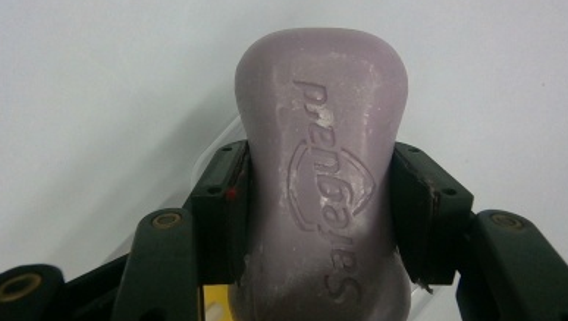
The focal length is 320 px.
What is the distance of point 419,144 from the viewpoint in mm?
177

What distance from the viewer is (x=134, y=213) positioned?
178 millimetres

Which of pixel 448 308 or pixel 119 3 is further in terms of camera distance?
pixel 119 3

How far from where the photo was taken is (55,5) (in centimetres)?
19.1

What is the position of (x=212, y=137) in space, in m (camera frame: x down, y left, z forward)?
(-0.013, 0.041, 0.181)

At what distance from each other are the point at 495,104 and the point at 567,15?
0.229ft

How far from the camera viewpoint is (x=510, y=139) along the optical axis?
0.176 metres

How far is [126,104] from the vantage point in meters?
0.184

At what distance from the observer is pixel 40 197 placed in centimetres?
18.0

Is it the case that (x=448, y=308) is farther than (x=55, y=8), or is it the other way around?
(x=55, y=8)

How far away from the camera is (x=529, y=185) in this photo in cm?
17.4

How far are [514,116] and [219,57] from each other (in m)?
0.172

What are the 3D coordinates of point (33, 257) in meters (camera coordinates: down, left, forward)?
(0.054, 0.139, 0.177)

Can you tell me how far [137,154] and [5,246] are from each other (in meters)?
0.088

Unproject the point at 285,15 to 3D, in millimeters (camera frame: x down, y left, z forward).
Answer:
(-86, -1, 186)

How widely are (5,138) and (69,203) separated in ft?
0.179

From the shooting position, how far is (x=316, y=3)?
18.7 cm

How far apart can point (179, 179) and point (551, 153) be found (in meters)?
0.208

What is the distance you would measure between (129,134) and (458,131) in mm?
186

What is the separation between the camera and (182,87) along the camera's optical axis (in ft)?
0.603
